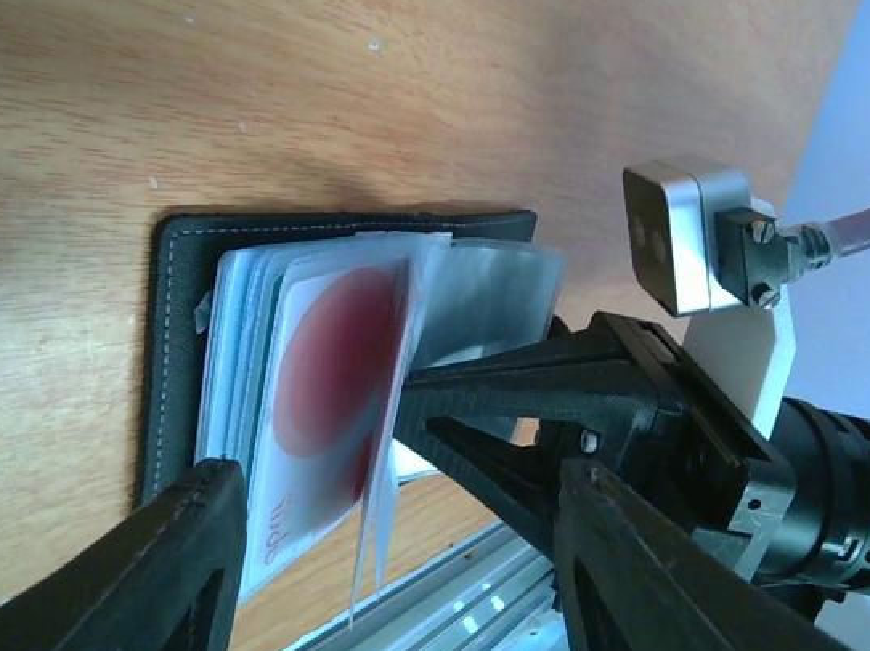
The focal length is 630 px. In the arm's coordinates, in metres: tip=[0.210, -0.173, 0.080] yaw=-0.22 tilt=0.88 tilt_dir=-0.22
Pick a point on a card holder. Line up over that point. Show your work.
Card holder: at (188, 247)
Where the gripper would land: (159, 336)
Offset right in the picture ≈ 0.009 m
Offset up in the picture ≈ 0.019 m
Picture right, in the arm's axes = (cos(yaw), sin(yaw)) = (cos(-0.22), sin(-0.22)) = (0.976, -0.218)
Picture up, in the arm's axes = (-sin(yaw), cos(yaw)) = (0.218, 0.976)
Move = offset right × picture right + offset up × picture up = 0.009 × (0.976, -0.218) + 0.019 × (0.218, 0.976) = (0.013, 0.017) m
Goal = tip + move = (0.210, -0.173) + (0.013, 0.017) = (0.223, -0.156) m
Length of the move = √(0.013² + 0.017²) = 0.021 m
Already lined up (within 0.02 m)? 0.021 ≥ 0.02, so no
